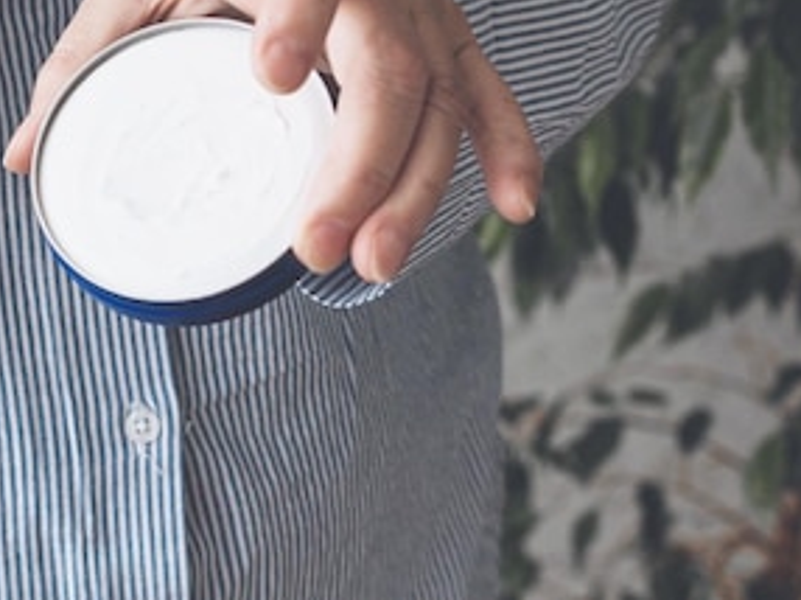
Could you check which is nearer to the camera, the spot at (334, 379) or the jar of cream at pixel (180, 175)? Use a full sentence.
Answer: Of the two, the spot at (334, 379) and the jar of cream at pixel (180, 175), the one nearest the camera is the jar of cream at pixel (180, 175).
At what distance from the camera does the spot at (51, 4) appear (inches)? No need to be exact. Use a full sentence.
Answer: By my estimate, the spot at (51, 4) is 45 inches from the camera.
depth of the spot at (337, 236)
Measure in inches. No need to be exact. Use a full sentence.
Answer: Seen from the camera, the spot at (337, 236) lies at a depth of 36 inches.
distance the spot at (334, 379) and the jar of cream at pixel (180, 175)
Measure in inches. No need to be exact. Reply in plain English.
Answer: Straight-line distance, the spot at (334, 379) to the jar of cream at pixel (180, 175): 9 inches.
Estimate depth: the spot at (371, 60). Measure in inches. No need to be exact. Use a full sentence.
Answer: The z-distance from the camera to the spot at (371, 60) is 38 inches.
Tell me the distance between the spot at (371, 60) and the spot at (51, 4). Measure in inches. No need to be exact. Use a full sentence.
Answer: Taking depth into account, the spot at (371, 60) and the spot at (51, 4) are 8 inches apart.
